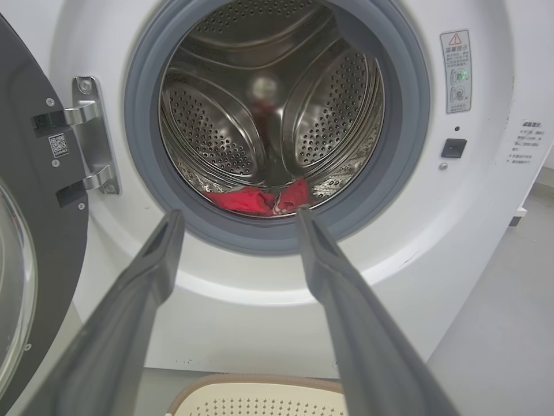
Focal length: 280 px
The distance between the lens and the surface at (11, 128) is 20.8 cm.
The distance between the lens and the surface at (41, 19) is 23.2 cm.
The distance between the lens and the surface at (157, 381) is 53.1 cm.
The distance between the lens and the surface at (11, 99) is 20.3 cm.
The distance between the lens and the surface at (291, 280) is 44.1 cm.
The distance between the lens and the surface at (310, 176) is 75.9 cm.
